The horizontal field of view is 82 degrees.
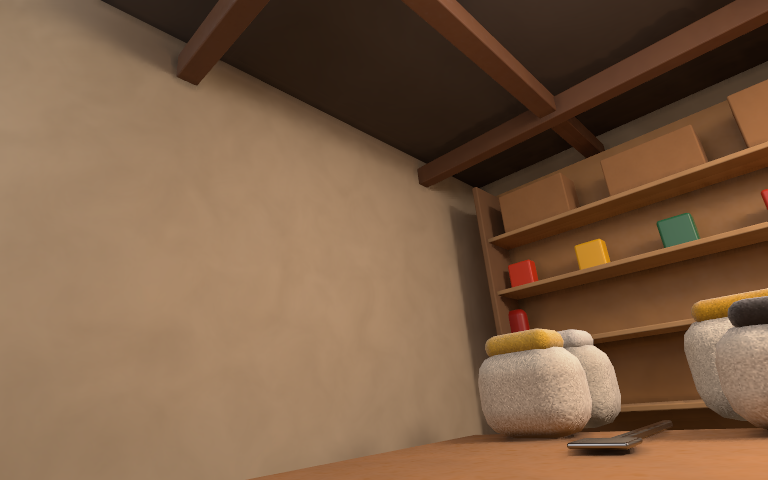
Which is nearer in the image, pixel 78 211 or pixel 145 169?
pixel 78 211

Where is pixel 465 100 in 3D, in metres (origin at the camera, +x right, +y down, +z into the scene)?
(0.606, -1.037, 3.278)

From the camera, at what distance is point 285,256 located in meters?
2.62

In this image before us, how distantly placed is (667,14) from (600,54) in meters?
0.41

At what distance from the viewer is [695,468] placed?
3.187 ft

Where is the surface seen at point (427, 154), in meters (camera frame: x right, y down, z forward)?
(0.390, -0.766, 3.951)

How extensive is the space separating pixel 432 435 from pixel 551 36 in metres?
2.74

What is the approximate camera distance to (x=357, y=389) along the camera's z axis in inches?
106.45

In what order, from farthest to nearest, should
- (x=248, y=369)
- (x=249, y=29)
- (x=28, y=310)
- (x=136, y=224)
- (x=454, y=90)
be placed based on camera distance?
(x=454, y=90) > (x=249, y=29) > (x=248, y=369) > (x=136, y=224) > (x=28, y=310)

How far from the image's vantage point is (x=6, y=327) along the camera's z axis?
1.61 meters

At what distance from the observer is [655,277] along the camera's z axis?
3070 millimetres

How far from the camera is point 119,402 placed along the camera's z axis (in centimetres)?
179.6

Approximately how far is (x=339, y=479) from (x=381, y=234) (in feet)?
7.19

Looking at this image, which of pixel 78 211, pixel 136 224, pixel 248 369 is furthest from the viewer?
pixel 248 369

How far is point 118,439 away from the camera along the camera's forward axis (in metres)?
1.76

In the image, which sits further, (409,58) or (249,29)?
(409,58)

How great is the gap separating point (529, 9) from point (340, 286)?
2.01 meters

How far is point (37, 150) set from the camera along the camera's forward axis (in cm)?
185.8

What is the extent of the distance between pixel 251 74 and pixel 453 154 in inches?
66.91

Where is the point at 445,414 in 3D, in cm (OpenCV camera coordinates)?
(44.9, 127.5, 322.2)

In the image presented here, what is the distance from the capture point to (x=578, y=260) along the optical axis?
325.2 cm

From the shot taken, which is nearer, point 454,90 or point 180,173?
point 180,173

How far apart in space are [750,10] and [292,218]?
9.258 feet
